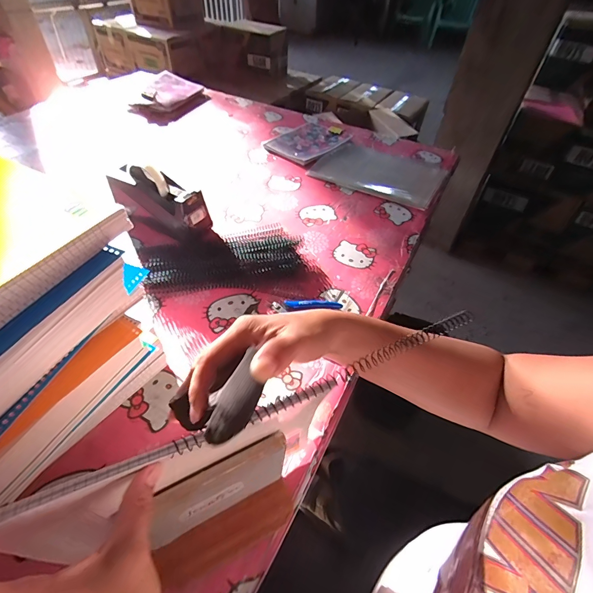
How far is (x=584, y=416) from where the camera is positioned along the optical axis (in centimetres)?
25.2

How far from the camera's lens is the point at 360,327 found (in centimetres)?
30.1

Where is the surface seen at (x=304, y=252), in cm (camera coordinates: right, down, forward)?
(1.5, -8.3, 65.7)

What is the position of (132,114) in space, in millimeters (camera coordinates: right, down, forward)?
(-521, -579, 1101)

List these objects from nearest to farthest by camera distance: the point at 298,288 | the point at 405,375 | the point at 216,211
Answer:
the point at 405,375 → the point at 298,288 → the point at 216,211

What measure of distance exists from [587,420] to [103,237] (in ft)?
1.341

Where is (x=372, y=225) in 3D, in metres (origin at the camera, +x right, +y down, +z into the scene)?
(0.164, -0.154, 0.747)

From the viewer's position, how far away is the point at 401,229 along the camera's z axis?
29.24 inches

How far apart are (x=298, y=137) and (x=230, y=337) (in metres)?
0.896

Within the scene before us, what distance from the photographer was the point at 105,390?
15.99 inches

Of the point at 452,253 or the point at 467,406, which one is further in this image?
the point at 452,253

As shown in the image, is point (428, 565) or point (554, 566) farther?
point (428, 565)

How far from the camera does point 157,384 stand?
0.478 meters

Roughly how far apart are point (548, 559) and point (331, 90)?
2766 mm

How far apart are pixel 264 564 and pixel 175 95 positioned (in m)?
1.268

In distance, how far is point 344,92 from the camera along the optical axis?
97.64 inches

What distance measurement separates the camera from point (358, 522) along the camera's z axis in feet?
2.420

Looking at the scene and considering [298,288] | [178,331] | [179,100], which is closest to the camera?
[178,331]

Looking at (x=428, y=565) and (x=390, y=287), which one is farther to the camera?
(x=390, y=287)

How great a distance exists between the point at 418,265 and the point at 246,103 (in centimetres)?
113.2

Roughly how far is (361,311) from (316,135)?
2.145 ft

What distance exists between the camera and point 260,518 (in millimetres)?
379

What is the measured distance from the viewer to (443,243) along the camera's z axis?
1881 mm
